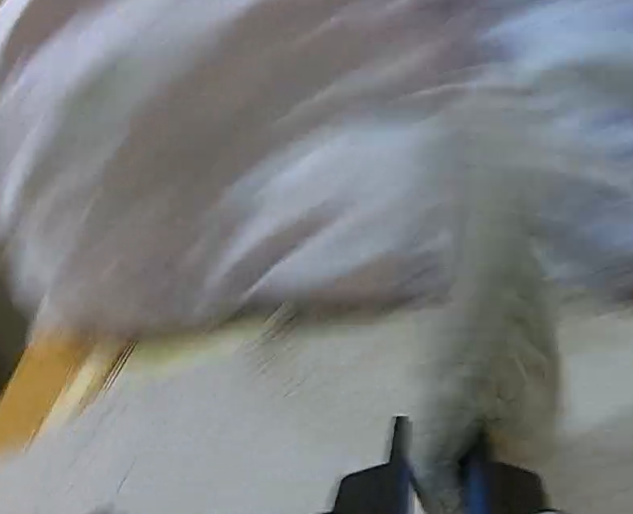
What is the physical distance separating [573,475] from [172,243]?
0.284m

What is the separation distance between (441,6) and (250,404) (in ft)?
0.802

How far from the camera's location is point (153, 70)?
0.855ft

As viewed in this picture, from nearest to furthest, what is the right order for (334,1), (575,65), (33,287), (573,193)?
(575,65), (573,193), (334,1), (33,287)

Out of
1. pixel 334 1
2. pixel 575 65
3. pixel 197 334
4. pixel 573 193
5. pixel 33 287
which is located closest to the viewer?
pixel 575 65

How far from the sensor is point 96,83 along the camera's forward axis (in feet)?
0.890

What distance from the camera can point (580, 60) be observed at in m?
0.174

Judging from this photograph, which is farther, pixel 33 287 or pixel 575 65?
pixel 33 287

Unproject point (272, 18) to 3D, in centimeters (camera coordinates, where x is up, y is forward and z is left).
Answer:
(12.5, 23.9, 2.9)

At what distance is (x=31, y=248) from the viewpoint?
0.390 meters

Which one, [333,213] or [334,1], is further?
[333,213]

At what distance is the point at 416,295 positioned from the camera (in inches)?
11.15

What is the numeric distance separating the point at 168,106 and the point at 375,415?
208 millimetres

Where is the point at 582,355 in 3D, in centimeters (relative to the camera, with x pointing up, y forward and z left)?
(-4.4, 19.5, -11.9)

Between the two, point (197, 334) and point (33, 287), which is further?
point (33, 287)

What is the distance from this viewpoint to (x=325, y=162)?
267 mm

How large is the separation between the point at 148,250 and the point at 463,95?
0.771ft

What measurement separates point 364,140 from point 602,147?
0.123 meters

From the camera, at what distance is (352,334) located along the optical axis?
11.21 inches

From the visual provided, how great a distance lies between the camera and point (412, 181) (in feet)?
0.848

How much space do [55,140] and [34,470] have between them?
0.245 m

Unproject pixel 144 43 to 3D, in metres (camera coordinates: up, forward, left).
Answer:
(0.122, 0.254, 0.104)

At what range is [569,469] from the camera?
16.0 centimetres
